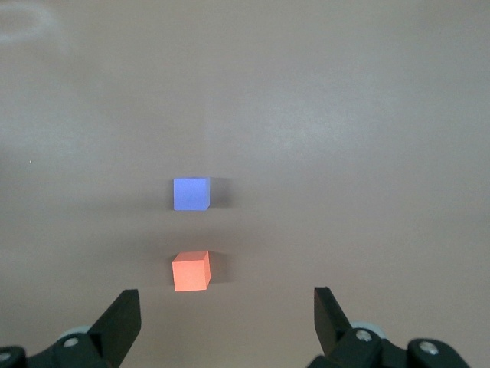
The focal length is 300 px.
To reach the small matte sky-blue cube seen at (191, 191), the hand has to go left.
From the fingertips, the distance to the orange block seen at (191, 268) comes to 431mm.
In the gripper frame, the small matte sky-blue cube seen at (191, 191)'s up/down displacement from the approach line is 3mm up.
Depth-wise, along the approach, the small matte sky-blue cube seen at (191, 191) lies in front of the fingers by 392mm.
